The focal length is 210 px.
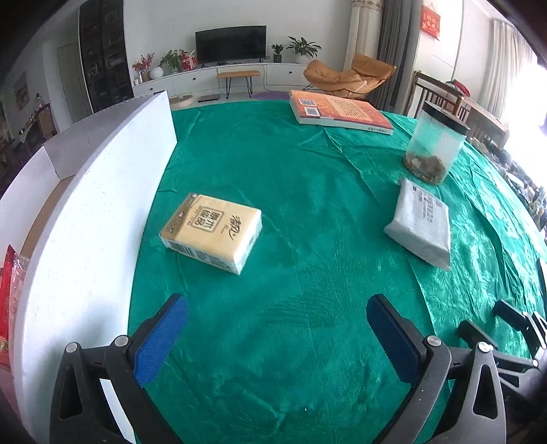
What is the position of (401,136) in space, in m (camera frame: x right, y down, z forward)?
(0.275, -0.216, 0.365)

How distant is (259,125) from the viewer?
339 millimetres

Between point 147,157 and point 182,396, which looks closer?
point 182,396

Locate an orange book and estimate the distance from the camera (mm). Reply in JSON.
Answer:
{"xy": [338, 111], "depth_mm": 355}

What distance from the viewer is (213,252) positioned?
15.2 centimetres

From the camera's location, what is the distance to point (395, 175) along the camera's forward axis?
264 mm

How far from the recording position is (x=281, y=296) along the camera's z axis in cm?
15.5

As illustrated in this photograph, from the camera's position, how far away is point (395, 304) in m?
0.150

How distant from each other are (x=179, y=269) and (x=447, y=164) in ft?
1.251

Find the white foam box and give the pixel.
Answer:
(92,212)

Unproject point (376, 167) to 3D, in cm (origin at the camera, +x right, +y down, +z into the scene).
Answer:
(14.4, -9.7, 27.0)

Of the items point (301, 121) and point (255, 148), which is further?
point (301, 121)

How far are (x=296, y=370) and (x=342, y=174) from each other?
226 mm

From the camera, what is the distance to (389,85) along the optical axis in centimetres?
172.0

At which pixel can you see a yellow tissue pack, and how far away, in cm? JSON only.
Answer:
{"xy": [212, 232], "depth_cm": 16.0}

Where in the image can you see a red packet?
(4, 301)

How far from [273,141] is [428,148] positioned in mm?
241

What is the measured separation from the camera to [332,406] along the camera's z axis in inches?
4.05

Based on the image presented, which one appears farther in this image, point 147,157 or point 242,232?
point 147,157

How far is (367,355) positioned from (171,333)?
131mm

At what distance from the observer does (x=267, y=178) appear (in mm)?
243
